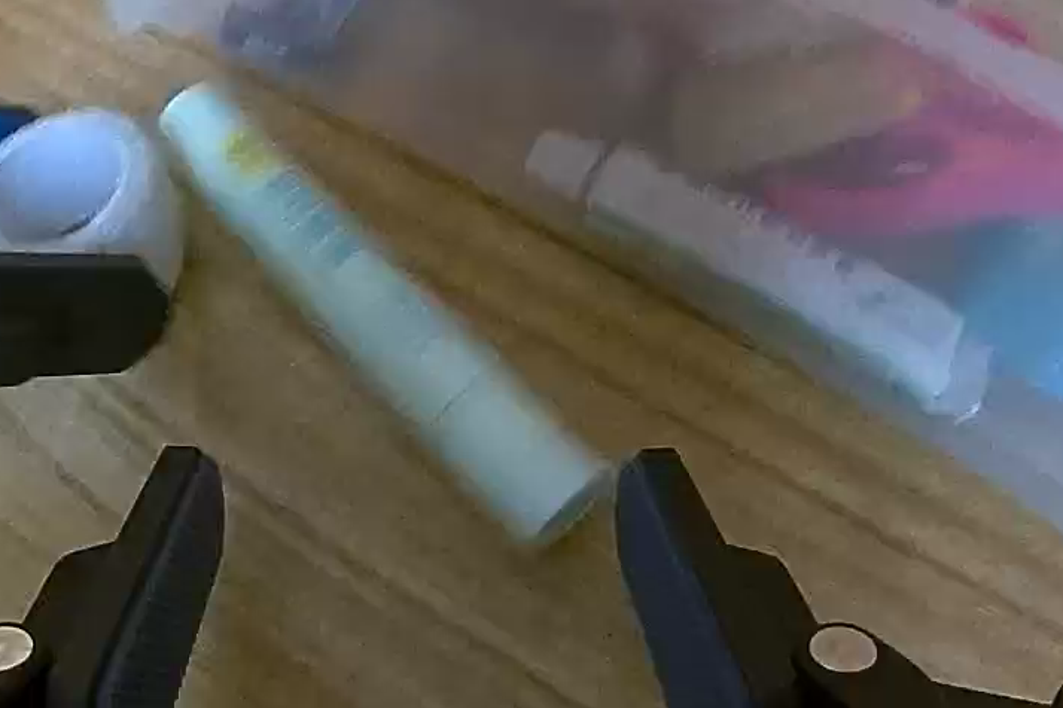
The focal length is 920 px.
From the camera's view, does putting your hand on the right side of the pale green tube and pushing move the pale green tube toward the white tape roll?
Yes.
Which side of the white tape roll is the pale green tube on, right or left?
Right.
